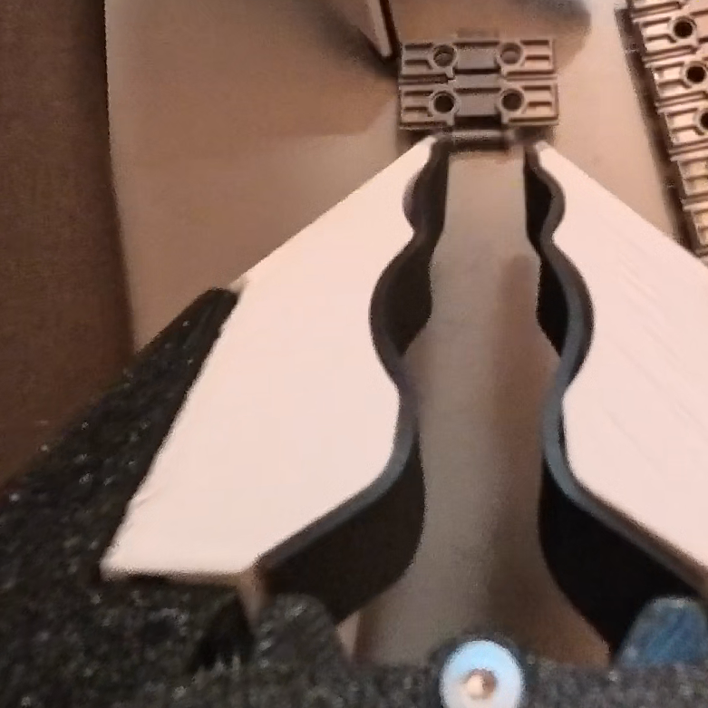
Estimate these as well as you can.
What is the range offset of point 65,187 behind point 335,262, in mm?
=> 82 mm.
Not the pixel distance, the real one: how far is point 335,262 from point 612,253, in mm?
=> 39 mm.
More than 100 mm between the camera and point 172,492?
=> No.
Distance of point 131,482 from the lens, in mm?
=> 79 mm.
